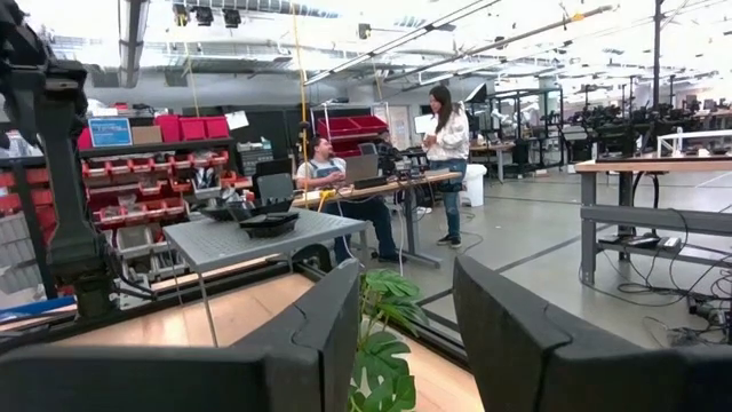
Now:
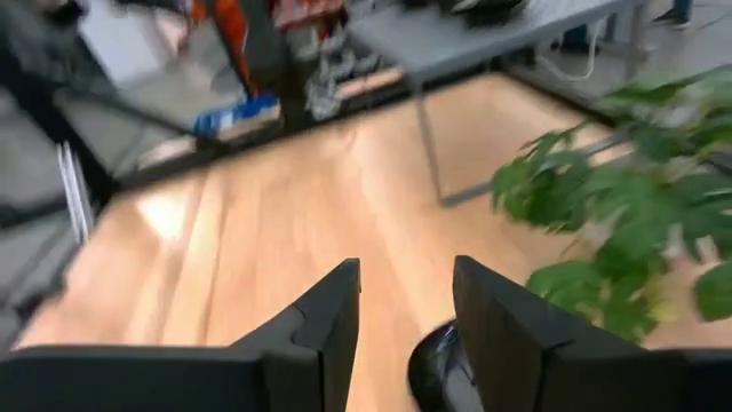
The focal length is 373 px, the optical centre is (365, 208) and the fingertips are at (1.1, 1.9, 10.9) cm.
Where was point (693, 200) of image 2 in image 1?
[373, 349]
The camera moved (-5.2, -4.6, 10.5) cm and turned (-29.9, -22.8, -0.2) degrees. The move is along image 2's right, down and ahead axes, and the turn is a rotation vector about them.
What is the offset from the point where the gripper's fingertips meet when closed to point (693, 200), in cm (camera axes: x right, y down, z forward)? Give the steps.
Match in image 1: (373, 349)
Lens distortion: small
Without the rotation = (373, 349) rotated by (29.9, 22.8, 0.2) degrees = (530, 149)
Disparity in x = 530 - 693 = -163 px
Pixels from centre = 530 - 365 = 165 px
Depth = (focal length · move right - pixels from centre · move ahead) / disparity = (373 · (-5.2) - 165 · 10.5) / (-163) = (-1939.6 - 1732.5) / (-163) = -3672.1 / (-163) = 22.5 cm
Right of the camera ≈ 20.1 cm
Down from the camera ≈ -0.5 cm
Offset = (right, down, depth) - fingertips = (20.1, -0.5, 22.5) - (1.1, 1.9, 10.9) = (19.0, -2.4, 11.6) cm
Between the fingers? no
